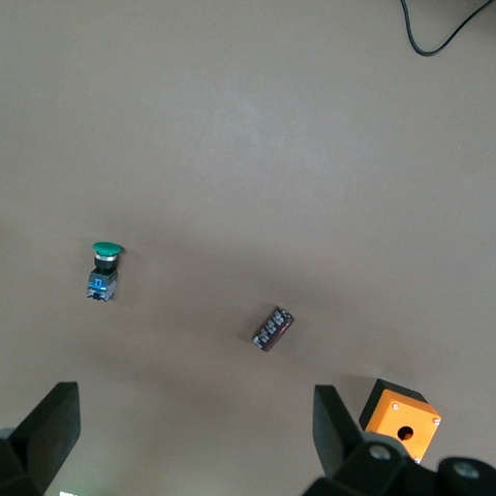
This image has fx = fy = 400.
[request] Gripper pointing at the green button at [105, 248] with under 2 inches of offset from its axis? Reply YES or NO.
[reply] NO.
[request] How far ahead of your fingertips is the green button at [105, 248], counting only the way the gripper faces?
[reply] ~394 millimeters.
